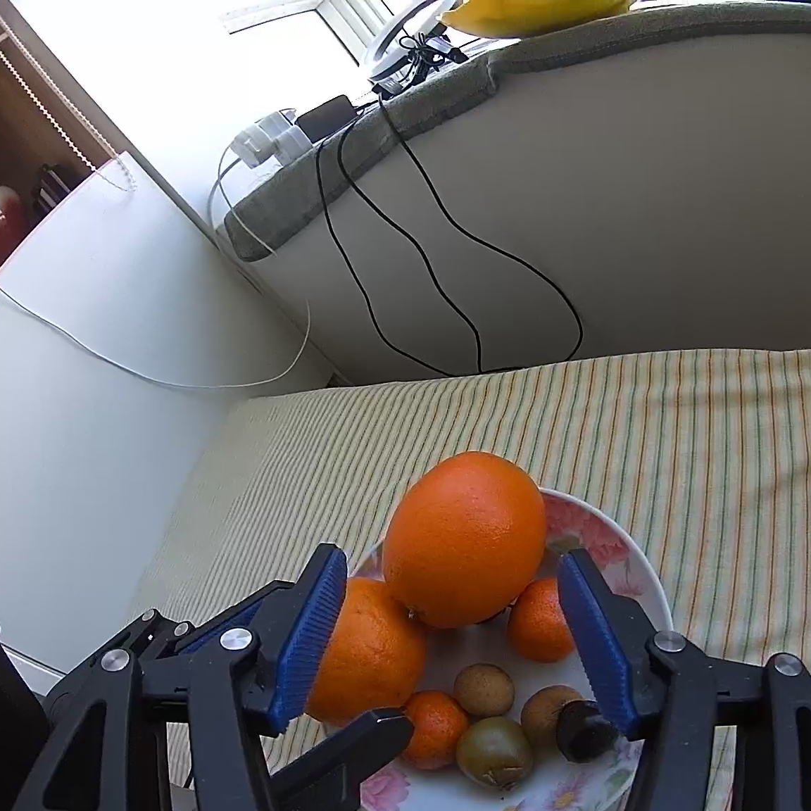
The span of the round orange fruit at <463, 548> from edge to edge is 68 mm.
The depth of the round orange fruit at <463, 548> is 147 mm.
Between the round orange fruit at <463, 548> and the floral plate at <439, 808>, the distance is 122 mm.
